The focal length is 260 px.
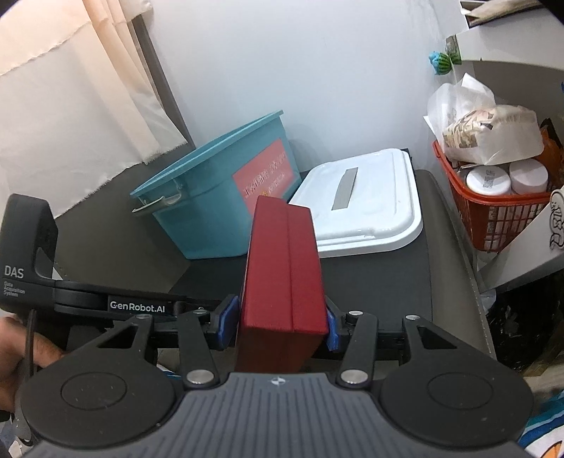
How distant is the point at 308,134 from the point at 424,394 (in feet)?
1.76

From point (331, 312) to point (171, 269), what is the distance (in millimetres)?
368

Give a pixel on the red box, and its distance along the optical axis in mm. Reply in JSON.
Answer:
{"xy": [282, 282], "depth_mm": 121}

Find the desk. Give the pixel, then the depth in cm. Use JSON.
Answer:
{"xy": [388, 282], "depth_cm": 22.1}

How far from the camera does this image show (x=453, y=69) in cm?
28.0

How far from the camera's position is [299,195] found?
41.1 centimetres

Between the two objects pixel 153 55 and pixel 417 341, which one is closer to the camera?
pixel 417 341

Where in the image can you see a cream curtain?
(70, 105)

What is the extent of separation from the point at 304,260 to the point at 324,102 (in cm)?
43.7

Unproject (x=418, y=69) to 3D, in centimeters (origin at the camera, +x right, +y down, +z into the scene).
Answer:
(25.0, -30.3, 34.8)

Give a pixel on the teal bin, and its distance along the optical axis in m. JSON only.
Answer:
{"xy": [219, 197], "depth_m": 0.319}

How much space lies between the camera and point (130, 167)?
40.9 cm

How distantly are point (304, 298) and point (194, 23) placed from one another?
0.64 metres

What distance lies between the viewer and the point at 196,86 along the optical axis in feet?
1.74

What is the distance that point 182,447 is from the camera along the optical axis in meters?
0.03

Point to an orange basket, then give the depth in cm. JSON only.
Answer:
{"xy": [493, 214], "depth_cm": 19.6}

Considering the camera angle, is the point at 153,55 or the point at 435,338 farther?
the point at 153,55

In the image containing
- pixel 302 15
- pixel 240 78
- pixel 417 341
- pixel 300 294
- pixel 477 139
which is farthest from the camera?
pixel 240 78

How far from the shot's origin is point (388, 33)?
0.33 meters

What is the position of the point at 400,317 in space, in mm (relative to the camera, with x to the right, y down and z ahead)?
(97, 62, 185)

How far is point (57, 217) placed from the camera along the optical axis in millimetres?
274

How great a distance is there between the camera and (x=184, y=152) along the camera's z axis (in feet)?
1.72
